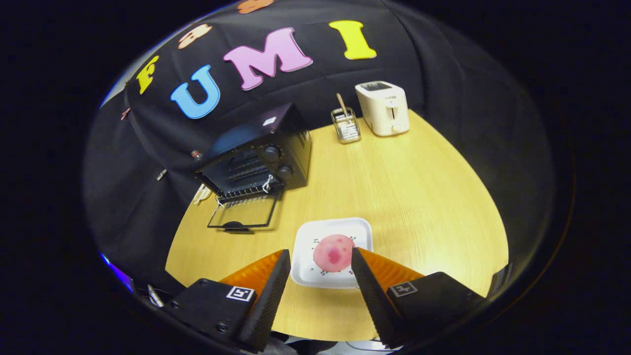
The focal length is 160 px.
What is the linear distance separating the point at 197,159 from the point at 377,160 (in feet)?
2.113

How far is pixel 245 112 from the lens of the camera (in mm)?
662

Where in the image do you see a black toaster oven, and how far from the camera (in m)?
(261, 155), 0.348 m

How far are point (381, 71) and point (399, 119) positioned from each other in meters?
0.408

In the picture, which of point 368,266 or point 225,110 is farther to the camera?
point 225,110

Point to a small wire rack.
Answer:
[347,125]

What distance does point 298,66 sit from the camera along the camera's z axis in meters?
0.513

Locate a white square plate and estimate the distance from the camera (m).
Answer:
(308, 237), 0.319 m

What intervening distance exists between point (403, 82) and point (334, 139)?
1.822ft

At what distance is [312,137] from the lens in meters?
0.597

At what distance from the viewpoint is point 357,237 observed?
285mm

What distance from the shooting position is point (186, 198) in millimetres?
860

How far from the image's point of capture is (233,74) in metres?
0.491

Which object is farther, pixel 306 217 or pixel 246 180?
pixel 246 180

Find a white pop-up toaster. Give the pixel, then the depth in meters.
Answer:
(383, 107), 0.378 meters

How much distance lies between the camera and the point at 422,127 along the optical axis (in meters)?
0.425

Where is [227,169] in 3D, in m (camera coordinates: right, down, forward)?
(-0.330, -0.058, 0.507)

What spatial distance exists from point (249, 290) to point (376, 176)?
36.4 cm

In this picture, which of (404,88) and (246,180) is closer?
(246,180)

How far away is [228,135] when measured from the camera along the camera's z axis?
0.437m

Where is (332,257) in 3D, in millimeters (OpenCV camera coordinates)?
(23, 153, 267)
